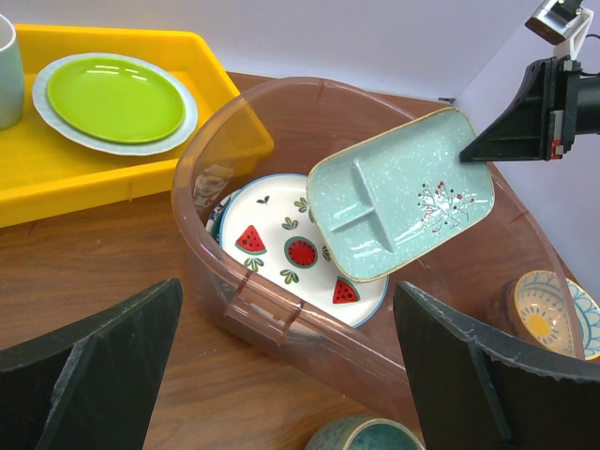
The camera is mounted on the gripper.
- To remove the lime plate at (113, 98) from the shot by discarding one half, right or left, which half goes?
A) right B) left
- B)
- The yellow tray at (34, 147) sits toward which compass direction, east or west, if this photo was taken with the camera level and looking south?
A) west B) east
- B)
